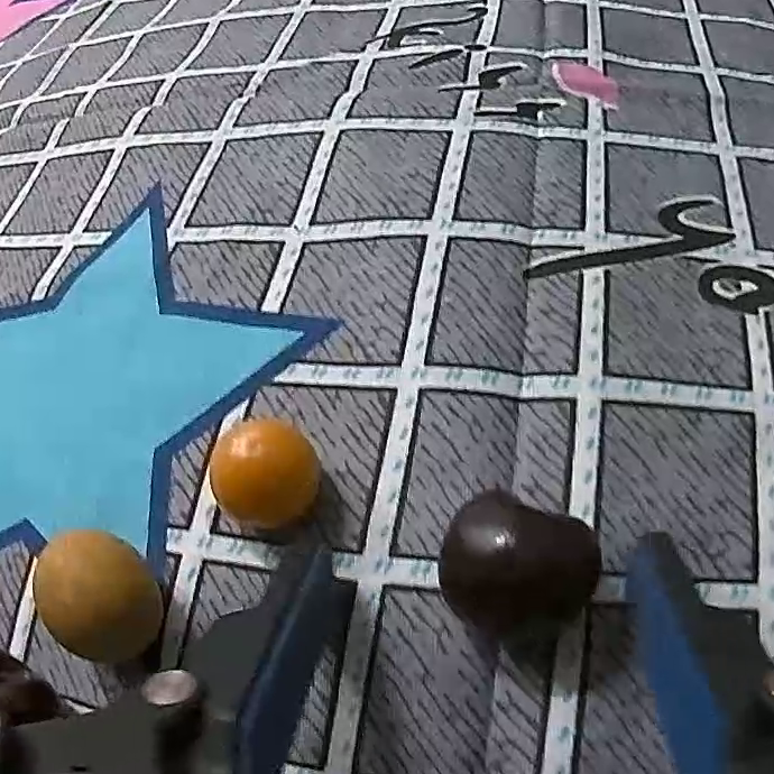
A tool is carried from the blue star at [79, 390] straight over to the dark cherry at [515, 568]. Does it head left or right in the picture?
right

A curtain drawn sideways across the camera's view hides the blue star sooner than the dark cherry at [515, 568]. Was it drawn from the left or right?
left

